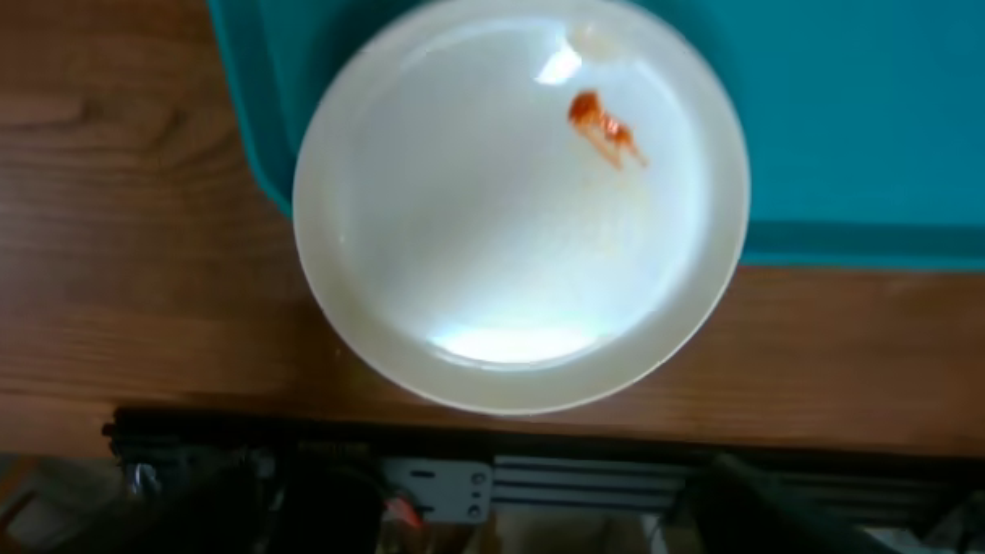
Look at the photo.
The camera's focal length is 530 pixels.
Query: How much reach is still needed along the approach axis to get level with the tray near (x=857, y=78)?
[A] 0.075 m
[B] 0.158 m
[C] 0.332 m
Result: B
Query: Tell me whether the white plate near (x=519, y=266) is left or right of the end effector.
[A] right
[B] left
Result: A
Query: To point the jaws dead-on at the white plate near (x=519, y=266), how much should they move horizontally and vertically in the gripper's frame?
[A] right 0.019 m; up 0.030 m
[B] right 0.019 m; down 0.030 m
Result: B
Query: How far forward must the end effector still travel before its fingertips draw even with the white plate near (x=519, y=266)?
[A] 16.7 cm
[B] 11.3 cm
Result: A
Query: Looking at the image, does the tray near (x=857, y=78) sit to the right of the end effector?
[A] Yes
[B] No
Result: A
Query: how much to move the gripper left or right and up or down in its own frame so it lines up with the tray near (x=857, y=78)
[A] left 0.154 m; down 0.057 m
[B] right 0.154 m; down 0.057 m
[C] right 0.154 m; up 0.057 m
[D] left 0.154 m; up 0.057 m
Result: C
